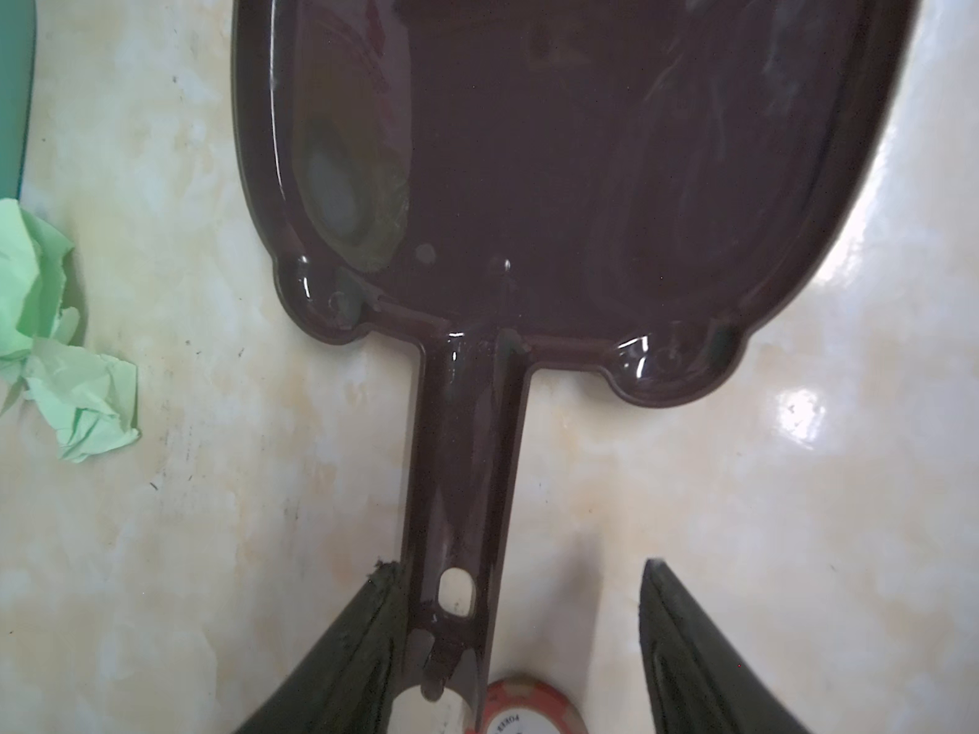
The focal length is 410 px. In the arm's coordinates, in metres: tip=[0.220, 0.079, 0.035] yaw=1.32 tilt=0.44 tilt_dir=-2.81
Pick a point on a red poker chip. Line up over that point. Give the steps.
Red poker chip: pixel (528, 711)
Where the gripper would land: (539, 524)
Offset right in the picture ~ -0.002 m
Offset up in the picture ~ -0.056 m
Picture right, in the arm's axes = (cos(yaw), sin(yaw)) = (cos(1.32), sin(1.32)) = (0.248, 0.969)
Picture up, in the arm's axes = (-sin(yaw), cos(yaw)) = (-0.969, 0.248)
Move = offset right * picture right + offset up * picture up = -0.002 * (0.248, 0.969) + (-0.056) * (-0.969, 0.248) = (0.054, -0.016) m
Goal = tip + move = (0.220, 0.079) + (0.054, -0.016) = (0.274, 0.063) m
Distance to move = sqrt(0.054**2 + (-0.016)**2) = 0.056 m
Already lined up (within 0.02 m)? 0.056 >= 0.02, so no
